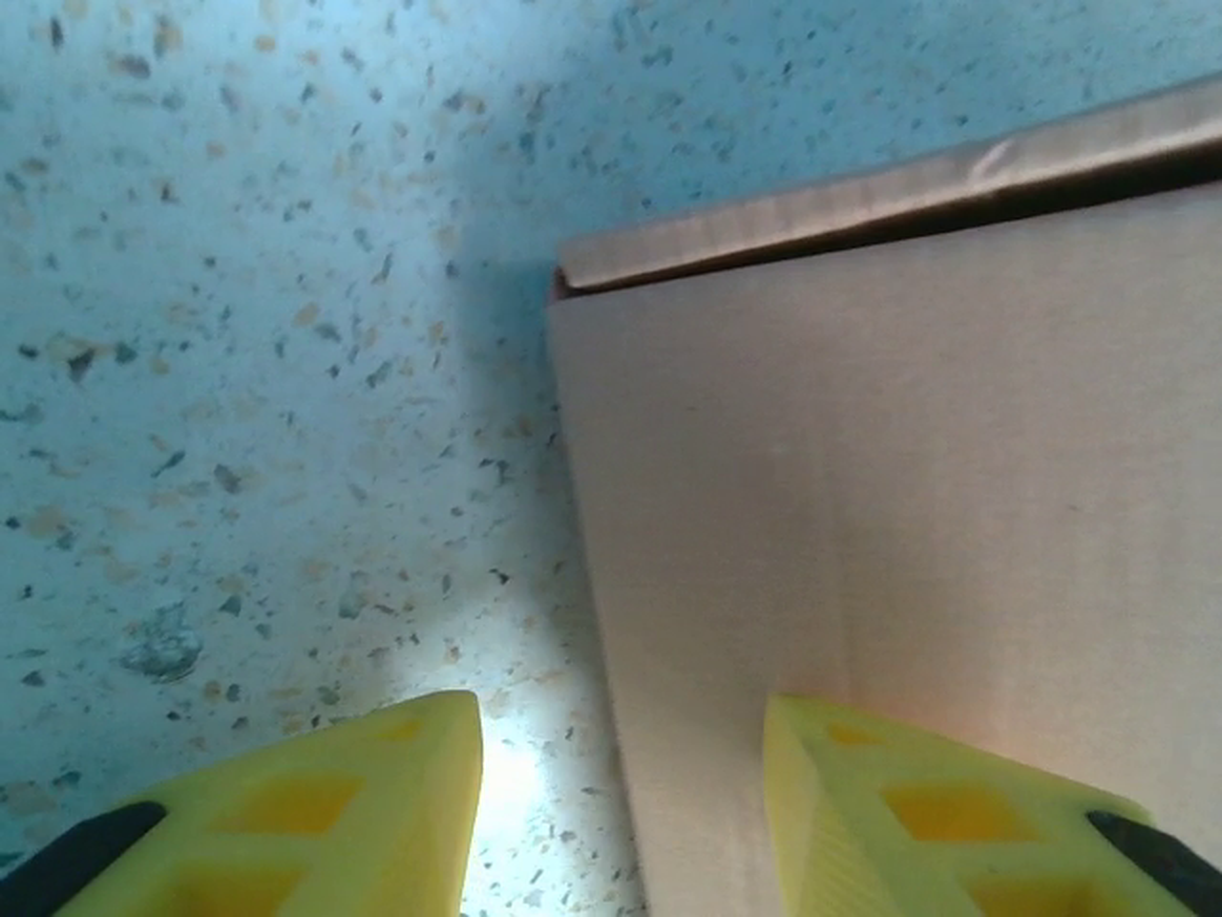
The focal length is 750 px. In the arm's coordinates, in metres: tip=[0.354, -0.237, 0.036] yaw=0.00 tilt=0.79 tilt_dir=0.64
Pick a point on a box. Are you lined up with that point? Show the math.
Box: at (892, 419)
Going straight down, the gripper lands at: (521, 680)
Error right in the picture: about 0.017 m
Error up in the picture: about 0.039 m
Picture right, in the arm's axes = (cos(yaw), sin(yaw)) = (cos(0.00), sin(0.00)) = (1.000, 0.000)
Picture up, in the arm's axes = (-sin(yaw), cos(yaw)) = (0.000, 1.000)
Move = error right * picture right + error up * picture up = 0.017 * (1.000, 0.000) + 0.039 * (0.000, 1.000) = (0.017, 0.039) m
Goal = tip + move = (0.354, -0.237) + (0.017, 0.039) = (0.371, -0.198) m
Length of the move = sqrt(0.017^2 + 0.039^2) = 0.043 m
Lined up (within 0.02 m)? 0.043 >= 0.02, so no
